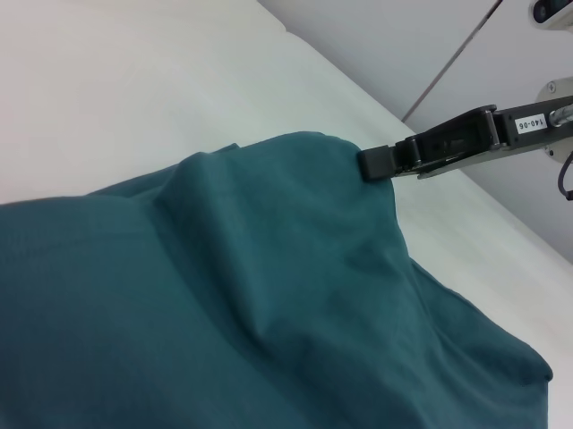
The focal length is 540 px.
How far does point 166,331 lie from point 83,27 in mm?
282

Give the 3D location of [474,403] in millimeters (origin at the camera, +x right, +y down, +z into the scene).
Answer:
(110, 106, 314)

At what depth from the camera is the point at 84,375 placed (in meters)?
0.196

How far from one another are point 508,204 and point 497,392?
439mm

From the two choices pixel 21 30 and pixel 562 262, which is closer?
pixel 21 30

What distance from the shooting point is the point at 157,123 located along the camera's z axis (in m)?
0.366

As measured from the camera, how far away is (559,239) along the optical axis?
0.703m

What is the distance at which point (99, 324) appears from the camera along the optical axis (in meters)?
0.214

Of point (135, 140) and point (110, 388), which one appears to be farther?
point (135, 140)

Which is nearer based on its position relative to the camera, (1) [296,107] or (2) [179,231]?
(2) [179,231]

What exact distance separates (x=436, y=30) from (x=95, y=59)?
0.479m

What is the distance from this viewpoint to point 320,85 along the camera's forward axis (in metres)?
0.646

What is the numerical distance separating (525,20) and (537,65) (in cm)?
5.6

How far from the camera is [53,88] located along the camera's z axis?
12.96 inches

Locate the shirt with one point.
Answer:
(268, 294)

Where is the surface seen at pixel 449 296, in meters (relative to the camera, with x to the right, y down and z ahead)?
(0.119, 0.055, 0.386)

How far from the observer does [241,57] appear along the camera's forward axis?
0.563 m

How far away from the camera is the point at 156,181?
0.988 feet
